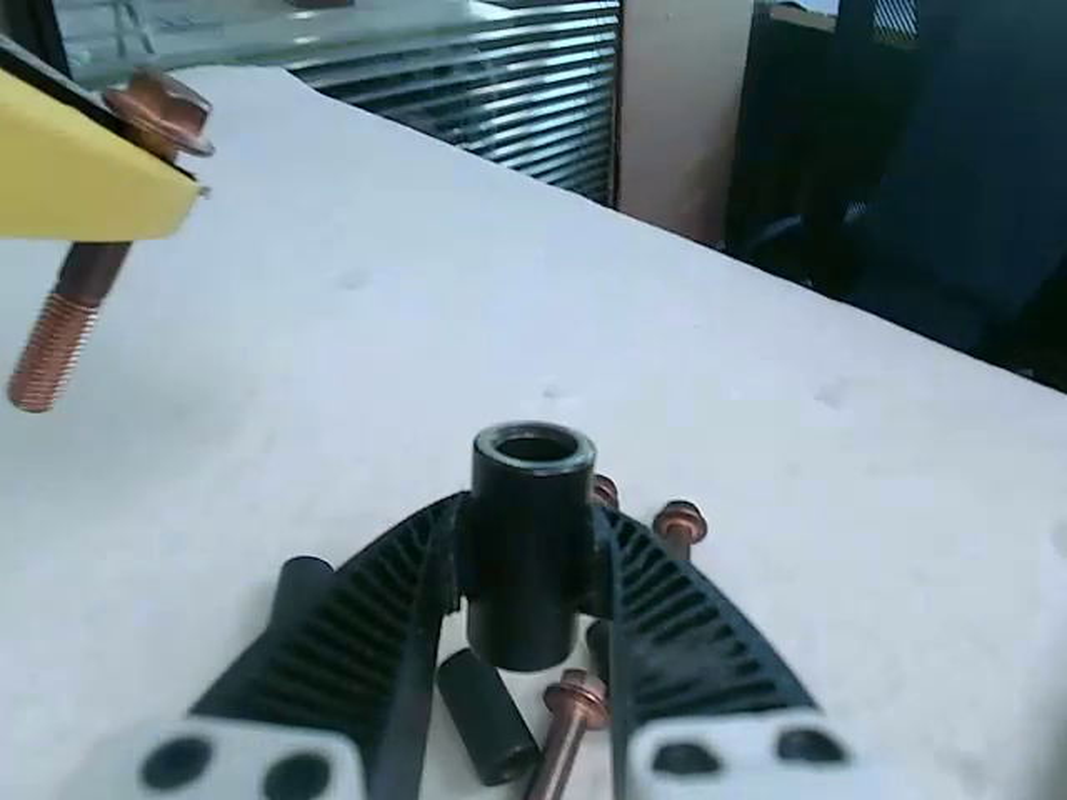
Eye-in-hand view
Query: What does the black sleeve at (530, 582) measure across? A rough figure will do. Answer in a sentence.
Result: The black sleeve at (530, 582) measures 2 cm across.
